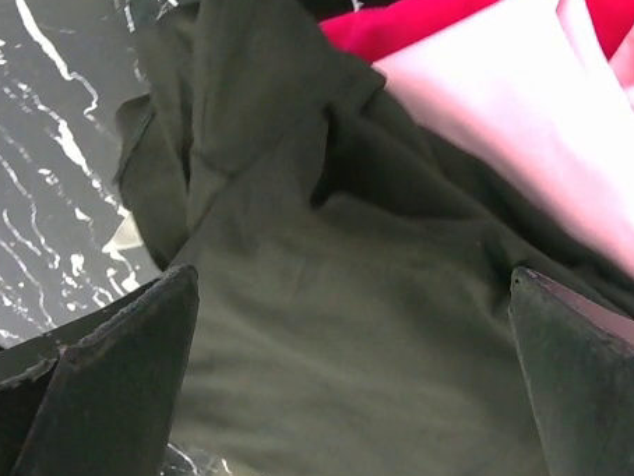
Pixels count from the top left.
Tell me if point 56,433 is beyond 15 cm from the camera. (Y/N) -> N
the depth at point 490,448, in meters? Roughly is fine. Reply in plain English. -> Point 490,448 is at a depth of 0.19 m.
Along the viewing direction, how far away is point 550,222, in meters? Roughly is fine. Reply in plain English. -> Along the camera's viewing axis, point 550,222 is 0.16 m out.
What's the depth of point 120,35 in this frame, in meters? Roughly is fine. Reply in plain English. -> Relative to the camera, point 120,35 sits at a depth of 0.28 m.
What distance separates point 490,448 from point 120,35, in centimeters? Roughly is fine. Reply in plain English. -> distance from point 490,448 to point 120,35 is roughly 26 cm
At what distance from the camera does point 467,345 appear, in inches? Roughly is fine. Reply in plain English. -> The distance between the lens and point 467,345 is 6 in.
